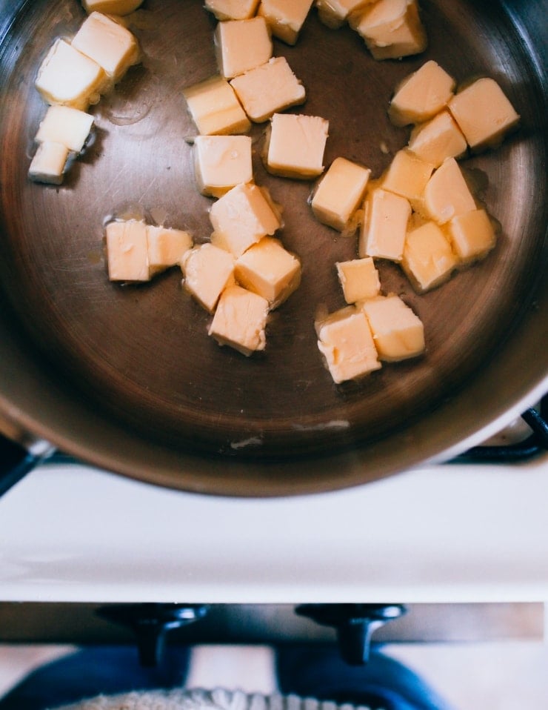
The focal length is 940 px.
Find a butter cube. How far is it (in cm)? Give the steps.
Pixel: (268, 89)
Edges: (238, 98), (298, 80)
Size in the image = sqrt((298 - 238)**2 + (98 - 80)**2) = 63 px
True size ~ 2.4 cm
Distance from the camera = focal length * true size / size in the image = 940 * 2.4 / 63 = 35.8 cm
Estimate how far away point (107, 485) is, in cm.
34.7
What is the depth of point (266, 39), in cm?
36.5
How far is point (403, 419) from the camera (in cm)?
36.8
